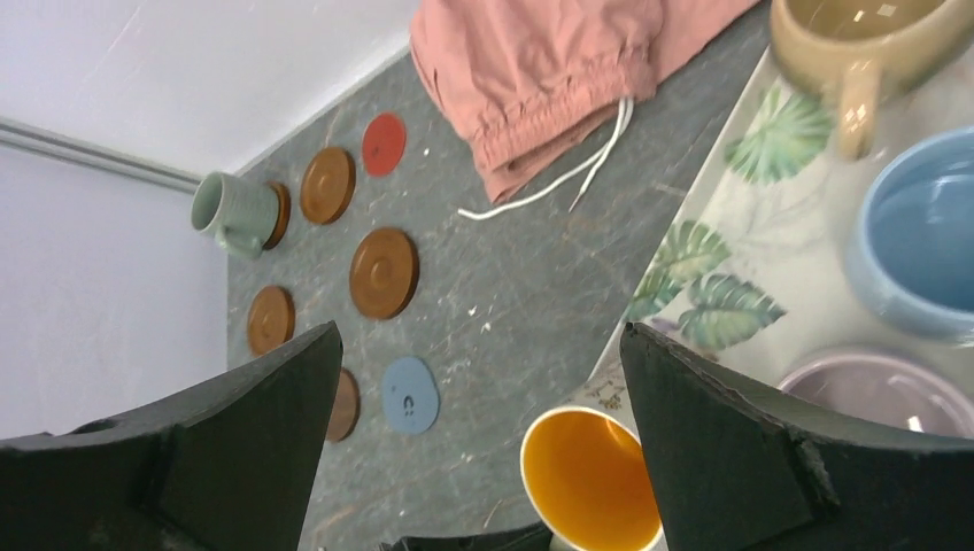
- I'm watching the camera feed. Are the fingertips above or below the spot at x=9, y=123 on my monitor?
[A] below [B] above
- A
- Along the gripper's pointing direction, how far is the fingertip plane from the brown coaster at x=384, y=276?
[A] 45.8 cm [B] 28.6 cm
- B
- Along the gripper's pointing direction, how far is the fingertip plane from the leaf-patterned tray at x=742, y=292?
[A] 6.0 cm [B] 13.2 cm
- B
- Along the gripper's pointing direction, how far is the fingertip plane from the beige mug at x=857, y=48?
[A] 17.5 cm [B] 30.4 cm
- A
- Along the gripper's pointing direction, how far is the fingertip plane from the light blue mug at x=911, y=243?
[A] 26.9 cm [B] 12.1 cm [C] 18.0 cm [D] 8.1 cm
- B
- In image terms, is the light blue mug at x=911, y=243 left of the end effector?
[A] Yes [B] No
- B
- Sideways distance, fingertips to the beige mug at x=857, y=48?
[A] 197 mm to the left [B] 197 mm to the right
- B
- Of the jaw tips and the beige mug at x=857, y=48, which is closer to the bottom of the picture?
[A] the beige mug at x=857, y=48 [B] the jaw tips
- B
